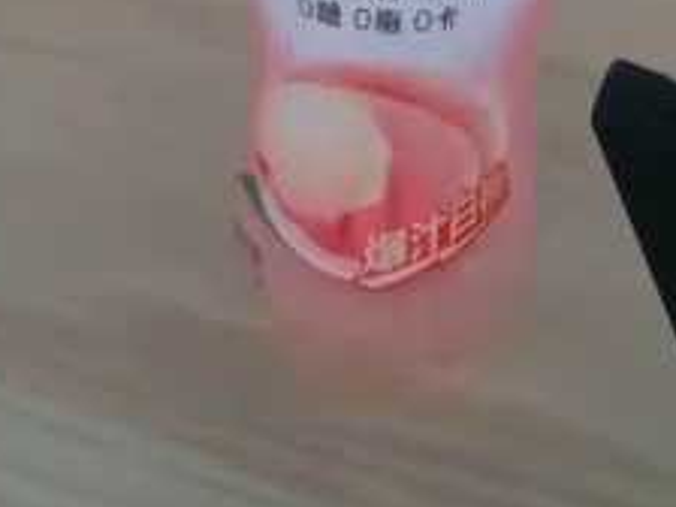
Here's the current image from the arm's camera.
Which of the point at (76, 460) and the point at (116, 49) is at the front, depth-wise? Reply in plain English.
The point at (76, 460), by the look of it.
Let me know the depth of the point at (333, 1). Report lengths in centimeters. Reply in plain English.
Roughly 16 cm from the viewpoint.
What's the camera depth reading for the point at (378, 408) in centimeters? Reply in plain English.
23 cm, roughly.
Can you tell me whether the point at (34, 128) or the point at (424, 436) is closer to the camera? Reply in plain English.
The point at (424, 436) is nearer.
Check whether the distance from the camera to the point at (635, 16) is below 70 cm. True or false?
true
Measure the straight-line distance from the point at (424, 436) to the point at (635, 16). Report lengths in centimeters. Reply in plain English.
18 cm or so.
